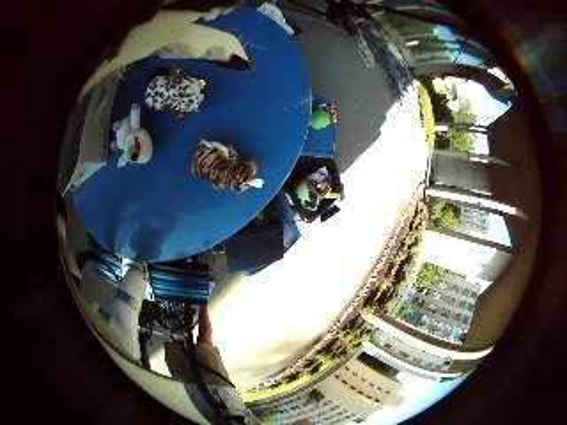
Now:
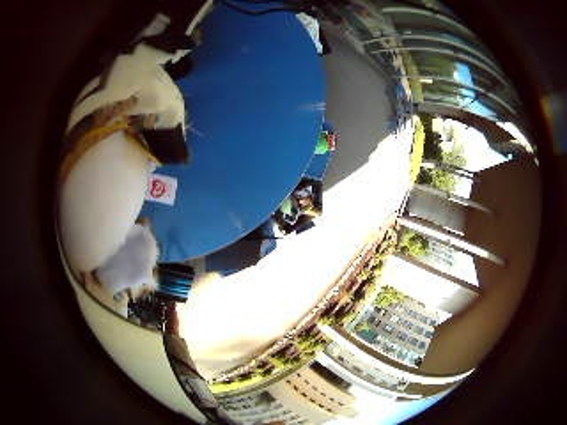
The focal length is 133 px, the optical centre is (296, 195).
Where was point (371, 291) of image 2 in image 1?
[411, 271]
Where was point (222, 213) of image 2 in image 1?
[221, 195]
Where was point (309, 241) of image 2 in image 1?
[336, 227]
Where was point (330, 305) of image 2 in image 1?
[371, 292]
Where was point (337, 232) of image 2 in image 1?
[365, 214]
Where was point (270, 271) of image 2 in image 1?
[299, 264]
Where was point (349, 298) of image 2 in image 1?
[390, 282]
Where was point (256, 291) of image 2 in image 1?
[291, 288]
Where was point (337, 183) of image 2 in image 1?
[354, 160]
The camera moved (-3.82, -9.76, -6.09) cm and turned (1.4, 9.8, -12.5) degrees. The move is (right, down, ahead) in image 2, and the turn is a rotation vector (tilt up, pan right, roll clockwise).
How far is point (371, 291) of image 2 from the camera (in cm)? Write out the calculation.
In image 1: (411, 271)
Lens distortion: too large to triangulate
Depth by eye ≈ 458.2 cm
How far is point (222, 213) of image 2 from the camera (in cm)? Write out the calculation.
In image 1: (221, 195)
Lens distortion: too large to triangulate
Depth by eye ≈ 36.3 cm
